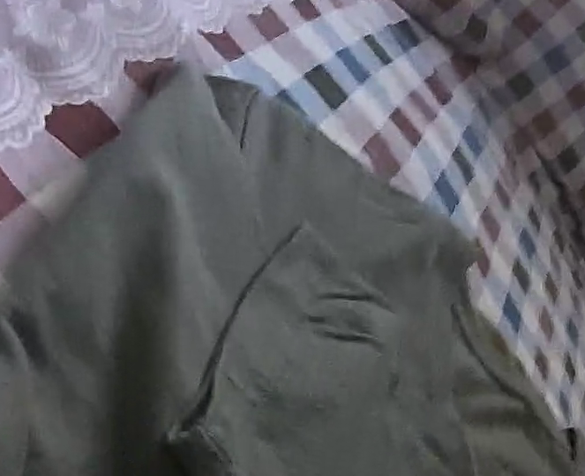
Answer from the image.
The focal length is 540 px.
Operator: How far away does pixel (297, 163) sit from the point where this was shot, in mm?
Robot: 227 millimeters
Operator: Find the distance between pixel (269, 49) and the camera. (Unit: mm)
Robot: 270 millimeters
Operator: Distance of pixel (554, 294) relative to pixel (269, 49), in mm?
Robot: 332 millimeters
